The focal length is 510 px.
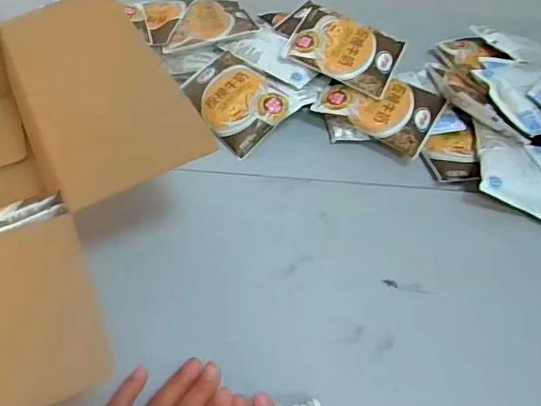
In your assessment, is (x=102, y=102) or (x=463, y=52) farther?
(x=463, y=52)

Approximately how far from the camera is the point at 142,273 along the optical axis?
21.41 inches

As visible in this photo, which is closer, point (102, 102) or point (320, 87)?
point (102, 102)

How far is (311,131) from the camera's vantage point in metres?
0.686

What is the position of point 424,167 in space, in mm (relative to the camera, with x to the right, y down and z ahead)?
(172, -46, 667)

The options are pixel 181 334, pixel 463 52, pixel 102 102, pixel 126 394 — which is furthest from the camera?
pixel 463 52

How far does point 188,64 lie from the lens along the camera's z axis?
0.678 metres

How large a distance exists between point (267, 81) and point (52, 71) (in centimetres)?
28.6

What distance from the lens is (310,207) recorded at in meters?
0.575

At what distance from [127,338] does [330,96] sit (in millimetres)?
382

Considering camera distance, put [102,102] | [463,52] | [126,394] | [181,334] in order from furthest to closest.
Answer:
[463,52] → [181,334] → [102,102] → [126,394]

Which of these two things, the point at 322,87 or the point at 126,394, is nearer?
the point at 126,394

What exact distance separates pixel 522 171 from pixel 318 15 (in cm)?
30.3

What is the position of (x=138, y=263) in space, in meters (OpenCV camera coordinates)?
(-0.143, 0.065, 0.543)

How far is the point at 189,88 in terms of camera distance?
65.1 cm

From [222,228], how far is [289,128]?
19.4 centimetres

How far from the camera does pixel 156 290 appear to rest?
0.548 m

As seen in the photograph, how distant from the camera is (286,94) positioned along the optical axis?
669 millimetres

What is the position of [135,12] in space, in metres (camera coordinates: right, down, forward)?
(-0.195, -0.276, 0.700)

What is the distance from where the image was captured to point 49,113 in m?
0.450

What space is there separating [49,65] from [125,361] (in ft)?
1.032

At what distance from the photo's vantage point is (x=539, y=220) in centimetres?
64.5

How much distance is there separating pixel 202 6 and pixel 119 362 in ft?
1.840
